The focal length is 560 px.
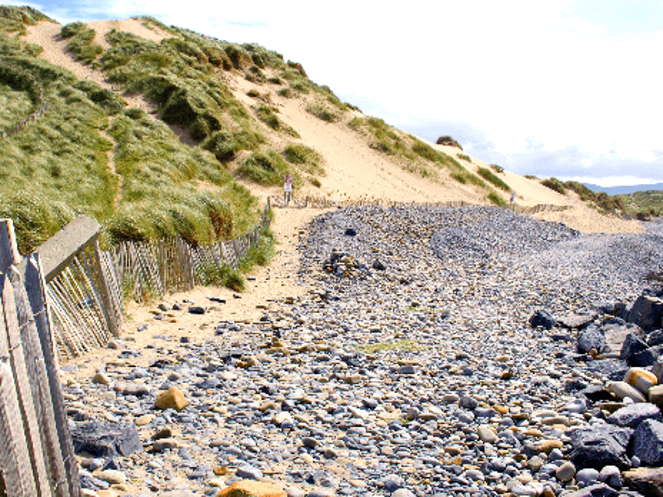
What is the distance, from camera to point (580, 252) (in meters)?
23.8

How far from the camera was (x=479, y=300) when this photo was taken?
13.7 m

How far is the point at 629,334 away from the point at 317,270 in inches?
346

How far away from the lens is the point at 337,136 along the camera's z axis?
159 feet

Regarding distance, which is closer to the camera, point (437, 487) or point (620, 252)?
point (437, 487)

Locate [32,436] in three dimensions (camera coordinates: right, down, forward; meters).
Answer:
(-1.45, 0.91, 2.62)

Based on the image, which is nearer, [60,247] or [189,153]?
[60,247]

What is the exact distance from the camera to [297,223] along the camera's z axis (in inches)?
943

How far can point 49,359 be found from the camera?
115 inches

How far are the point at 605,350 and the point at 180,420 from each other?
650 centimetres

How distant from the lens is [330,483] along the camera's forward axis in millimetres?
4557

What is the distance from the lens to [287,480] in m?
4.52

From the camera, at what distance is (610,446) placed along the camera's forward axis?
16.3 feet

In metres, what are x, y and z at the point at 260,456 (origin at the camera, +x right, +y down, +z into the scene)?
(-0.62, 1.79, 4.85)

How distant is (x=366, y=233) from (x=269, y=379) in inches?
591

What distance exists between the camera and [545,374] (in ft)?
25.2

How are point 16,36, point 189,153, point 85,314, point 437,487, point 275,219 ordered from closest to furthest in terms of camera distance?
point 437,487 < point 85,314 < point 275,219 < point 189,153 < point 16,36

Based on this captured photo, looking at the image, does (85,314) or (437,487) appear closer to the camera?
(437,487)

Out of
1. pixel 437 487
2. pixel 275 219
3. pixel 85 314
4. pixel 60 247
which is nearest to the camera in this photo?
pixel 437 487

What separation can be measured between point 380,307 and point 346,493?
26.2ft

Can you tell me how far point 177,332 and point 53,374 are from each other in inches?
232

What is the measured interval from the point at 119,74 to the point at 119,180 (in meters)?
22.8

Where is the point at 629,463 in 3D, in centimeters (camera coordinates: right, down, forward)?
(246, 178, 489)
